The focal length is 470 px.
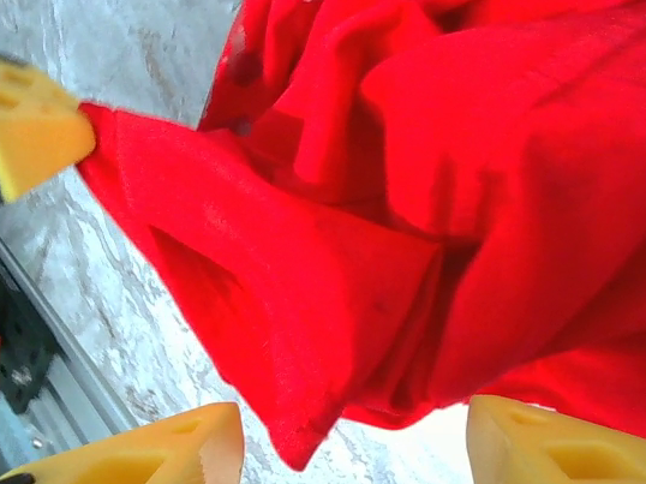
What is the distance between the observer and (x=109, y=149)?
0.613 feet

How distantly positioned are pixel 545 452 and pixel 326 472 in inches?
6.55

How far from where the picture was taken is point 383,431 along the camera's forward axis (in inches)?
7.76

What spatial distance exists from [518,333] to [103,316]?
0.971 ft

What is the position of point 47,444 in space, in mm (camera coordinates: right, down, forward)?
(-205, 151, 357)

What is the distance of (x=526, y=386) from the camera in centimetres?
15.9

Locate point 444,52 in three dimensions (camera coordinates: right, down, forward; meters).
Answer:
(0.029, -0.046, 0.112)

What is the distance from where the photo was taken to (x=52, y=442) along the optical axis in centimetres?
35.4

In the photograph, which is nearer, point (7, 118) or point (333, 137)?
point (333, 137)

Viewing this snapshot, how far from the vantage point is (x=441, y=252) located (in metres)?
0.12

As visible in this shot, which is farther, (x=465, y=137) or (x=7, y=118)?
(x=7, y=118)

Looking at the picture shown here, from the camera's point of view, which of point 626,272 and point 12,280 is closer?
point 626,272

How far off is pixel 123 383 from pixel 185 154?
0.22 metres

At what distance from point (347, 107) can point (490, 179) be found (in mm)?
49

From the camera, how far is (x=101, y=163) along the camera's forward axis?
0.627 feet

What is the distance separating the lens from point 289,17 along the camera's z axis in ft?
0.63

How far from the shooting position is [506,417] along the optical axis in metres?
0.08
